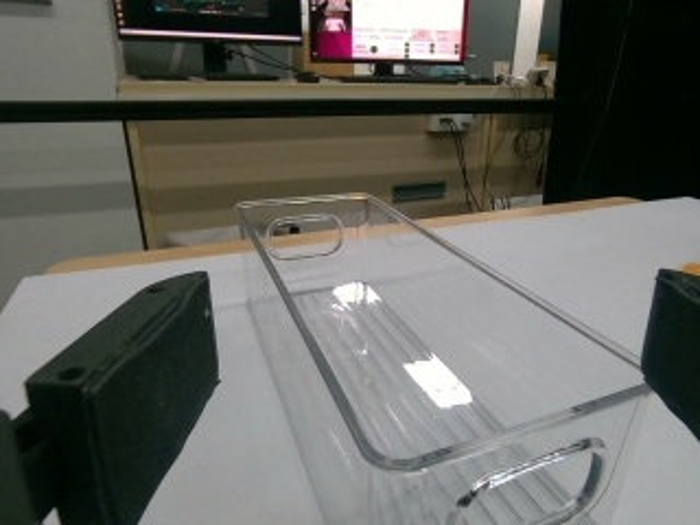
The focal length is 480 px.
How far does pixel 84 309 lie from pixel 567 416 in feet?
1.085

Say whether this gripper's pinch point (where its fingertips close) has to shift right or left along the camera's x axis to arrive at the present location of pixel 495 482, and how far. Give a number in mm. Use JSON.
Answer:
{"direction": "right", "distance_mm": 23}

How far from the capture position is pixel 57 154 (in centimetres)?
125.2

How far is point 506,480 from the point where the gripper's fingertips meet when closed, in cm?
6.0

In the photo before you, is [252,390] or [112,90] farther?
[112,90]

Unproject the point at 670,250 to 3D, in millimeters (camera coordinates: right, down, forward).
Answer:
(325, -12, 459)

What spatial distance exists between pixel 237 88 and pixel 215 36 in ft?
1.361

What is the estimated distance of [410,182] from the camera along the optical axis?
1679mm

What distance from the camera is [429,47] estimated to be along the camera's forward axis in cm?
181.9

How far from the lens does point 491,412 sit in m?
0.234

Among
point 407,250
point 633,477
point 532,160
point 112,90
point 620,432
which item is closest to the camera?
point 620,432

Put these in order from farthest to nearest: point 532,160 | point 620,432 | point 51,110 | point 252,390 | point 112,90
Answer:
point 532,160 → point 112,90 → point 51,110 → point 252,390 → point 620,432

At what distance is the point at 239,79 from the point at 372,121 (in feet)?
1.583

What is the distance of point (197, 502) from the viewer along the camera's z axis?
0.633ft

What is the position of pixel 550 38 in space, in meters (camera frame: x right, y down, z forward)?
(1.978, -2.214, 4.542)

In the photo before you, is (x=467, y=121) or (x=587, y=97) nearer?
(x=587, y=97)

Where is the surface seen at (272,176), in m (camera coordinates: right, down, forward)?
(-0.240, -0.270, 1.502)

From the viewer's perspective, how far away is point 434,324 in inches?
10.93

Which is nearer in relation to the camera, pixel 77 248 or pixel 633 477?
pixel 633 477

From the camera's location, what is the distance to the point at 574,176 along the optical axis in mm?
1514

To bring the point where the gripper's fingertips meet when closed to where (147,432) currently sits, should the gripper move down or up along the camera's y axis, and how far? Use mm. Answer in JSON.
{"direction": "down", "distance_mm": 17}

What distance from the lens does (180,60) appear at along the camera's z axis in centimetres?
193.6

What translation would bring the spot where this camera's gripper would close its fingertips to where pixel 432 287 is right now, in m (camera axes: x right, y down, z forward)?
(0.031, 0.007, 0.160)

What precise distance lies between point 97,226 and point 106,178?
0.139 metres

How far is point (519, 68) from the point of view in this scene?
4724 millimetres

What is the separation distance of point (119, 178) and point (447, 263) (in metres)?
1.288

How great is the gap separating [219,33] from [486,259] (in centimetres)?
155.8
